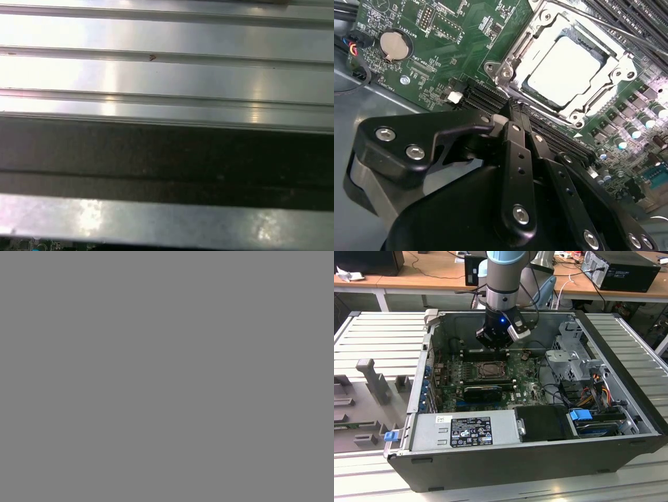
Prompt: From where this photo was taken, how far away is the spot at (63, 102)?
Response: 21.5 cm

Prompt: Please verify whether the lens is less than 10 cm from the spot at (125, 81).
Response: no

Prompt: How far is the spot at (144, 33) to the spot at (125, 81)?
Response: 4.8 cm

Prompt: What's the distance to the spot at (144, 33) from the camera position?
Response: 21.6 cm

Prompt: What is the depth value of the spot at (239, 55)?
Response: 21.4 cm

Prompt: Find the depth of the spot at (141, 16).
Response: 21.7 cm

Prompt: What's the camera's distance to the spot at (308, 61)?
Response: 21.1 cm

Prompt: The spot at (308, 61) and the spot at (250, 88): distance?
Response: 6.0 cm

